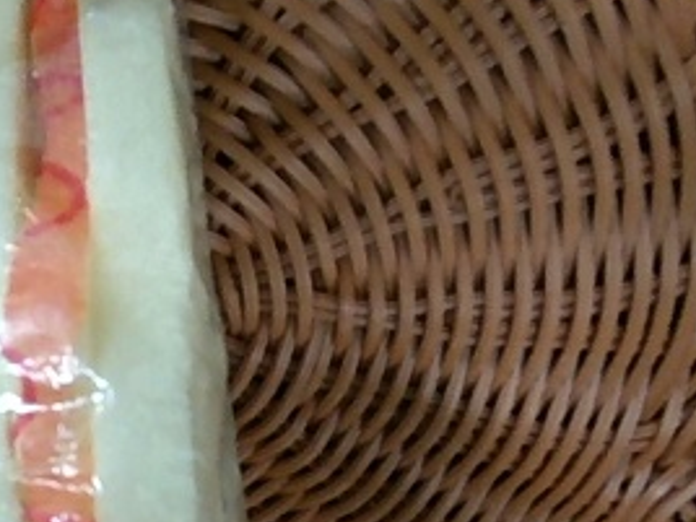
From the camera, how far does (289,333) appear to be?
0.617 ft

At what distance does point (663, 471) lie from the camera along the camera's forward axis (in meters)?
0.197

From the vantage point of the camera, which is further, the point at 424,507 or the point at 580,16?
the point at 424,507

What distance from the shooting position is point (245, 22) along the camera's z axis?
168mm

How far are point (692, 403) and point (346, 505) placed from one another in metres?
0.066

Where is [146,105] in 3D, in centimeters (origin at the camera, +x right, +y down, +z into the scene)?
(-2.7, -2.1, 13.4)

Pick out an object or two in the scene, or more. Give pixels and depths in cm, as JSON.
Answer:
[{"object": "woven wicker basket", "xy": [577, 273], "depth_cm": 18.4}]

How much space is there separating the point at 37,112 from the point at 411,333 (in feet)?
0.273

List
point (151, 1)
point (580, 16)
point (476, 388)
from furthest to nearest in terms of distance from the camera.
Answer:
1. point (476, 388)
2. point (580, 16)
3. point (151, 1)

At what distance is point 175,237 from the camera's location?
5.09 inches

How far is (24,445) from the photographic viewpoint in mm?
117

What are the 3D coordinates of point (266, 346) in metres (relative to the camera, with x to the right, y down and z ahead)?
(-0.015, 0.016, 0.189)

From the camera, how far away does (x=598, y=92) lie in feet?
0.572

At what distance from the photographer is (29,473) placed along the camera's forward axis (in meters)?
0.116

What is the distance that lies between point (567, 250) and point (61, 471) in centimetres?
10.1

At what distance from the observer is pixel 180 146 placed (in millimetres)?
136

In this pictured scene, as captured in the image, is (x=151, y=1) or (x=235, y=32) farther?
(x=235, y=32)
